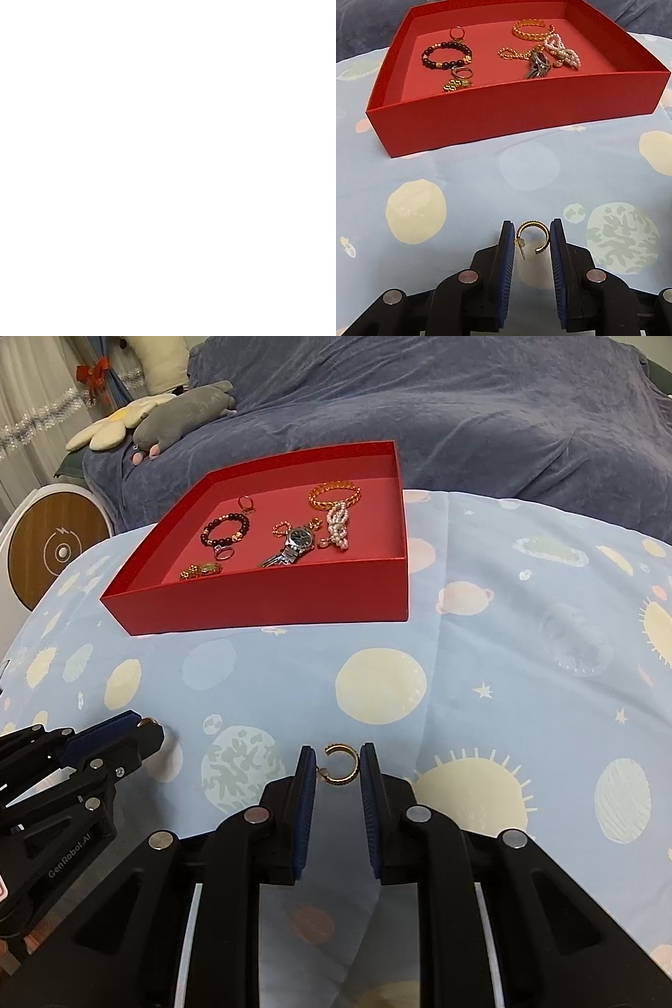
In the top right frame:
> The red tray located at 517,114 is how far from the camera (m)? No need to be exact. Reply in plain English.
The camera depth at the red tray located at 517,114 is 0.18 m.
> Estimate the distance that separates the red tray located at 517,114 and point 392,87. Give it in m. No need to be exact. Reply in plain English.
The segment joining the red tray located at 517,114 and point 392,87 has a length of 0.12 m.
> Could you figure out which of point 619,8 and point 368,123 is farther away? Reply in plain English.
As for point 619,8 and point 368,123, the farther away is point 619,8.
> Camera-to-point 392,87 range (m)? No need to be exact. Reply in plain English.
Judging by eye, point 392,87 is 0.21 m from the camera.
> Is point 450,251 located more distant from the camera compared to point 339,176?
No.
